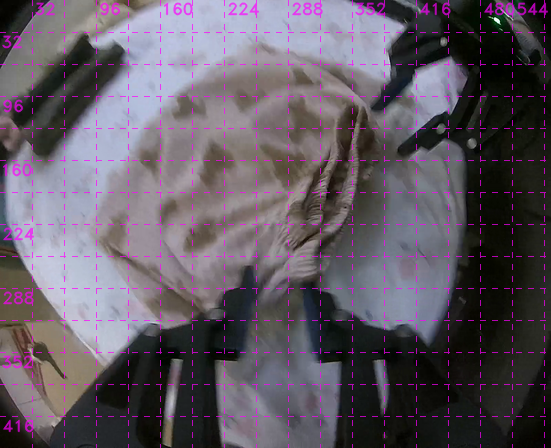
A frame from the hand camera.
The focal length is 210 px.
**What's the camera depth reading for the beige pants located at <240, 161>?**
roughly 172 millimetres

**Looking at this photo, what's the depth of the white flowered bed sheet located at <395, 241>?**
roughly 163 millimetres

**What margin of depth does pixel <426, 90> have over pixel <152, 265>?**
roughly 44 millimetres

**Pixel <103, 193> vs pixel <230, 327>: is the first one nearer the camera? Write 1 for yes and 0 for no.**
0

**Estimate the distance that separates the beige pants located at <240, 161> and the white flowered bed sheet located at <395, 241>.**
roughly 149 millimetres

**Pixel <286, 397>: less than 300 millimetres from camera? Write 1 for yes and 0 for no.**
1

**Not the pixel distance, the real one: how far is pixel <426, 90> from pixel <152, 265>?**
roughly 407 millimetres

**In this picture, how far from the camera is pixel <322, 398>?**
roughly 126 millimetres

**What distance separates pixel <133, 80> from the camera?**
roughly 239 millimetres

